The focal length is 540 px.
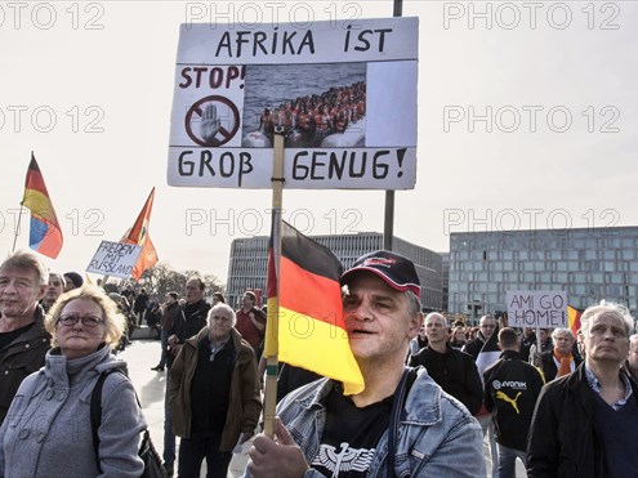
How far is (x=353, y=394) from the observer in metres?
1.97

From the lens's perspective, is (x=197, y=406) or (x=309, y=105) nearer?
(x=309, y=105)

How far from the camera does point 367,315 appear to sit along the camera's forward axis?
199 cm

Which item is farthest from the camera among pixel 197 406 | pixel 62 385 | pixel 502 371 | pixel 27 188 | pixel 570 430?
pixel 27 188

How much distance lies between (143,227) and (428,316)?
672 cm

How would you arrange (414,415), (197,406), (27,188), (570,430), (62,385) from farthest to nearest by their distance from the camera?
(27,188)
(197,406)
(570,430)
(62,385)
(414,415)

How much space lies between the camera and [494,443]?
24.5 ft

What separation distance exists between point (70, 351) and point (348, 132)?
190 centimetres

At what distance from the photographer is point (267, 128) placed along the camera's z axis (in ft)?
10.1

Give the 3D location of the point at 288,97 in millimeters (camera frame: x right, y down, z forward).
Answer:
(-179, -817, 3113)

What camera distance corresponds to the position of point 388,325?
6.37 ft

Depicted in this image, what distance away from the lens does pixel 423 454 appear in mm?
1639

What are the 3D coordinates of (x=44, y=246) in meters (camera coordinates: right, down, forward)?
(-3.77, 0.11, 7.38)

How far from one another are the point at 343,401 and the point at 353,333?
0.81 ft

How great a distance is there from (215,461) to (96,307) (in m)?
2.55

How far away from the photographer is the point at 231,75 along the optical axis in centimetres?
320

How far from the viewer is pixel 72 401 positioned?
2615 millimetres

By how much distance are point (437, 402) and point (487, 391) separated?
489 cm

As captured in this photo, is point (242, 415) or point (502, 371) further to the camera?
point (502, 371)

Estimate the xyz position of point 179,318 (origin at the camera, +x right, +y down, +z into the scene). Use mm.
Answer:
(-2101, 1205, 8129)

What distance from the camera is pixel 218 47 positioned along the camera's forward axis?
3244 mm

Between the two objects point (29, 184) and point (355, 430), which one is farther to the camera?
point (29, 184)

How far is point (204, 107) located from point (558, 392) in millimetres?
2754
